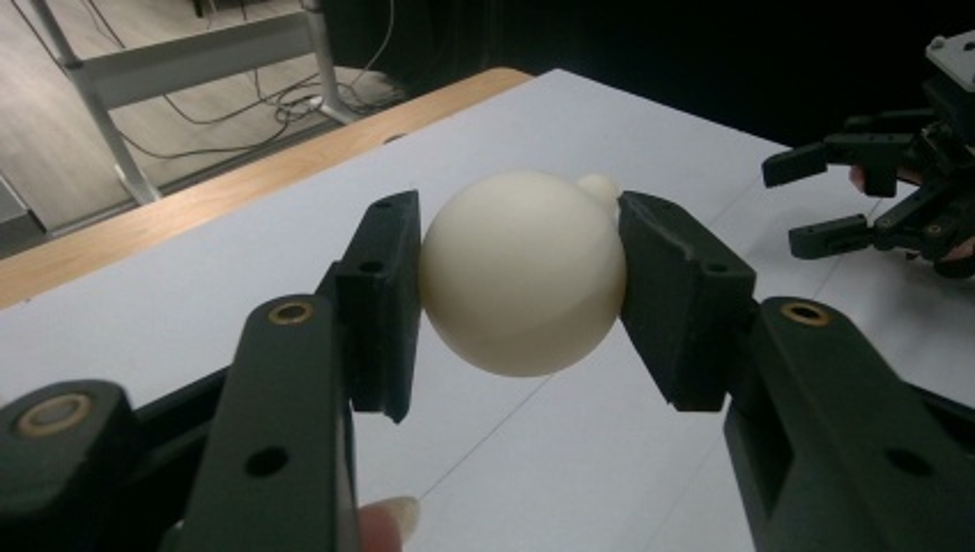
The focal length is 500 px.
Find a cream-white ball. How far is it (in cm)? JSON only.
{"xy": [523, 261], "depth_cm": 9.9}
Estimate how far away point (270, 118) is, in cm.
204.6
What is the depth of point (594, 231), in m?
0.104
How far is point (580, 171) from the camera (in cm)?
47.7
